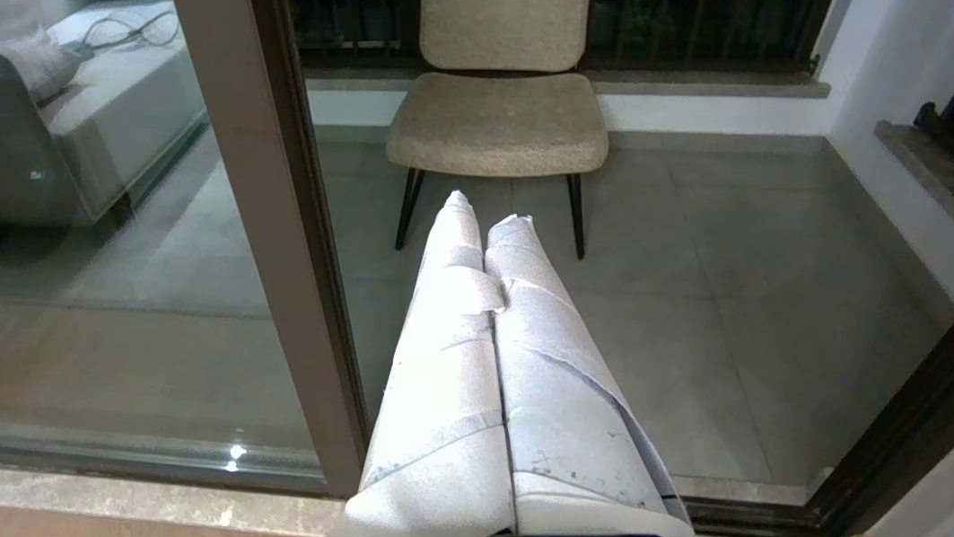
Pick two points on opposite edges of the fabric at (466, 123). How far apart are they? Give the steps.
Physical size ~ 63.3 cm
Edge pixels: (391, 123), (605, 125)
Apparent size = sqrt((605 - 391)**2 + (125 - 123)**2) = 214 px
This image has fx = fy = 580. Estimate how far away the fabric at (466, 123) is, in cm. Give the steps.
Distance from the camera = focal length * physical size / apparent size = 580 * 63.3 / 214 = 171.6 cm
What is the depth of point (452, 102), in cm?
188.1
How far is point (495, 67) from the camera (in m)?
2.033
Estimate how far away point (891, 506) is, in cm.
98.3
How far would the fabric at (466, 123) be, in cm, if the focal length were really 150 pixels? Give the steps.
Distance from the camera = focal length * physical size / apparent size = 150 * 63.3 / 214 = 44.4 cm
